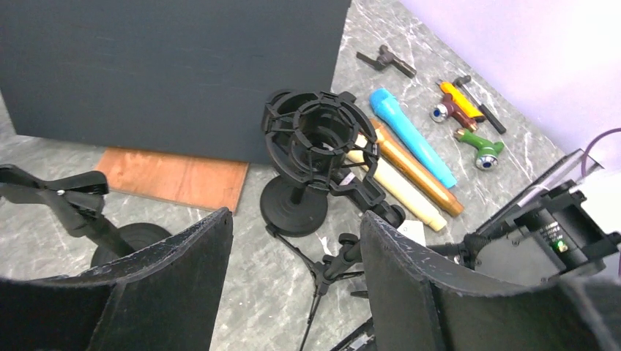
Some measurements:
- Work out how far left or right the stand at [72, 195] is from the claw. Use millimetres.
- The lateral offset of the stand at [72, 195] from the gripper fingertips is 180 millimetres to the left.
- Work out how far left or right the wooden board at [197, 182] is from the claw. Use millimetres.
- The lateral offset of the wooden board at [197, 182] from the gripper fingertips is 171 millimetres to the left.
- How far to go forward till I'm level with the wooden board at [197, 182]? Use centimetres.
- The gripper's remaining advance to be level with the wooden board at [197, 182] is 22.2 centimetres.
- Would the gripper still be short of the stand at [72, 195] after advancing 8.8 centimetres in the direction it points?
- No.
